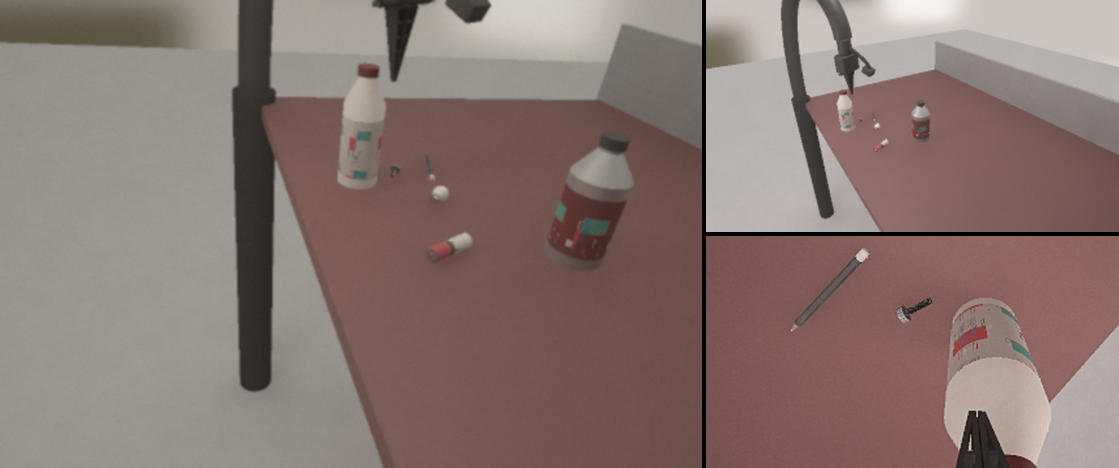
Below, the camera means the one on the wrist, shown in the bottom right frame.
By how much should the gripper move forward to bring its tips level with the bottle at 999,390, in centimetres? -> Roughly 2.9 centimetres ahead of the tips.
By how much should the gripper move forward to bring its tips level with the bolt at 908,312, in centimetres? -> Roughly 14.8 centimetres ahead of the tips.
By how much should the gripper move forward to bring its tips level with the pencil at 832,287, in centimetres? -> Roughly 15.2 centimetres ahead of the tips.
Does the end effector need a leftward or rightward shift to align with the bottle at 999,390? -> Looks like right.
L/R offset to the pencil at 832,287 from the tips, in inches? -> Close to 4.4 inches left.
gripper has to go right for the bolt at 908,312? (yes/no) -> no
